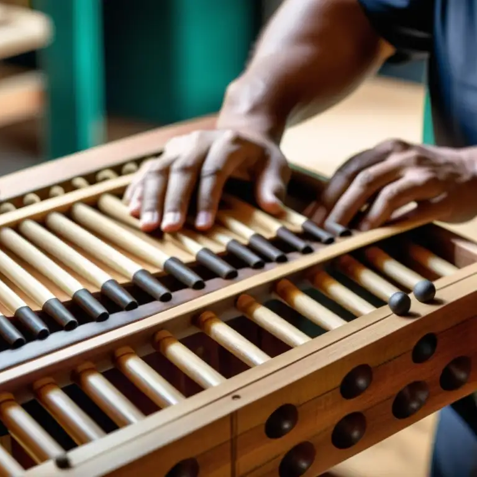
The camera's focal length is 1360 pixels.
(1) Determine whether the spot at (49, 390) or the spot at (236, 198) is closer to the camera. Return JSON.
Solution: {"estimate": "spot at (49, 390)"}
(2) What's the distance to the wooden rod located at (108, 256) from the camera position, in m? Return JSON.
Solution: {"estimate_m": 1.36}
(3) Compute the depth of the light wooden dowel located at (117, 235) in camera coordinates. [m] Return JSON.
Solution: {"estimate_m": 1.40}
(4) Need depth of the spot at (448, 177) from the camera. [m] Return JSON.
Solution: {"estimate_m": 1.43}
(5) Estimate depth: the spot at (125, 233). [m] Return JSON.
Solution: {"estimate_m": 1.40}
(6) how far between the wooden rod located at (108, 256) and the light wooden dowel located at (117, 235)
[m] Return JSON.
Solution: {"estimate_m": 0.05}
